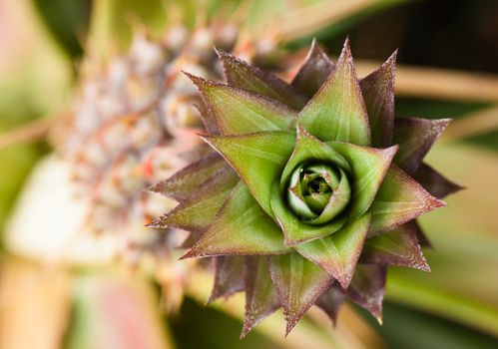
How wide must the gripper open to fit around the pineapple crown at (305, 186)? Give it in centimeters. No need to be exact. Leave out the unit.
8

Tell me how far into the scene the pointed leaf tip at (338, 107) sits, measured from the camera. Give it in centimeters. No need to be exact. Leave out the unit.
27

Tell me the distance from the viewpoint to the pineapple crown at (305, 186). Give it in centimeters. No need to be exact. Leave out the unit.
28

